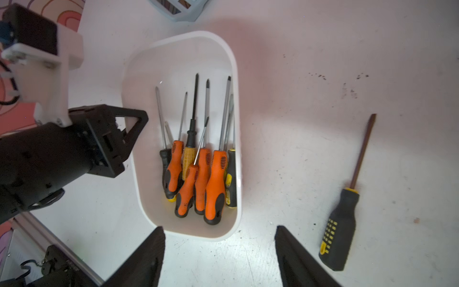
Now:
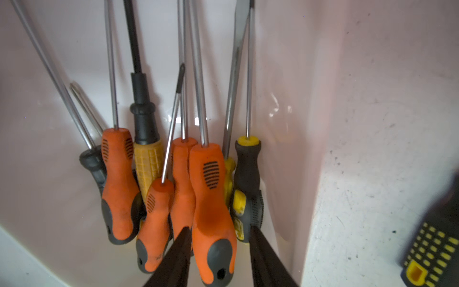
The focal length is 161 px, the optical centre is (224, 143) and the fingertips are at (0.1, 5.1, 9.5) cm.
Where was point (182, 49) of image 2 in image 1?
[206, 112]
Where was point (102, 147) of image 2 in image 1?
[172, 147]
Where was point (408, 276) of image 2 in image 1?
[320, 251]
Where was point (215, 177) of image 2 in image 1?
[224, 163]
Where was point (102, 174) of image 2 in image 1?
[166, 160]
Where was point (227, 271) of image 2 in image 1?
[220, 214]
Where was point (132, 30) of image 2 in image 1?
[194, 104]
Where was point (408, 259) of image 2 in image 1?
[321, 241]
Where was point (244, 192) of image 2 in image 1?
[231, 175]
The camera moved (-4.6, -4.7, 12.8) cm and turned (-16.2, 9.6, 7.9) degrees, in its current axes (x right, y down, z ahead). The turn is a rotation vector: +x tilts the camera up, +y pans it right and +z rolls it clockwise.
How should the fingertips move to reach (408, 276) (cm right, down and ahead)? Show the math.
In image 1: (320, 251)
Lens distortion: small
With the camera's turn undone = (320, 251) rotated by (16.2, -9.6, -7.9) degrees = (286, 180)
Shift in x = 286 − 408 = -122 px
Pixels from centre = 286 − 224 = 62 px
Depth = (focal length × move right − pixels from centre × move ahead) ÷ shift = (161 × (-4.6) − 62 × 12.8) ÷ (-122) = (-740.6 − 793.6) ÷ (-122) = -1534.2 ÷ (-122) = 12.6 cm
Right of the camera ≈ 14.5 cm
Down from the camera ≈ 9.7 cm
From the fingertips = (right, down, depth) − fingertips = (14.5, 9.7, 12.6) − (0.1, 5.1, 9.5) = (14.4, 4.6, 3.1) cm
Between the fingers? no
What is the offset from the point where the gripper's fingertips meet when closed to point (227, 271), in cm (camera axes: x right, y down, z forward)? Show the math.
In image 1: (220, 214)
Lens distortion: small
With the camera's turn undone = (220, 214) rotated by (16.2, -9.6, -7.9) degrees = (200, 167)
Shift in y = 167 − 271 = -104 px
Pixels from centre = 167 − 143 = 24 px
Depth = (focal length × move down − pixels from centre × move ahead) ÷ shift = (161 × (-4.7) − 24 × 12.8) ÷ (-104) = (-756.7 − 307.2) ÷ (-104) = -1063.9 ÷ (-104) = 10.2 cm
Right of the camera ≈ 0.2 cm
Down from the camera ≈ 7.6 cm
From the fingertips = (right, down, depth) − fingertips = (0.2, 7.6, 10.2) − (0.1, 5.1, 9.5) = (0.1, 2.5, 0.7) cm
Between the fingers? no
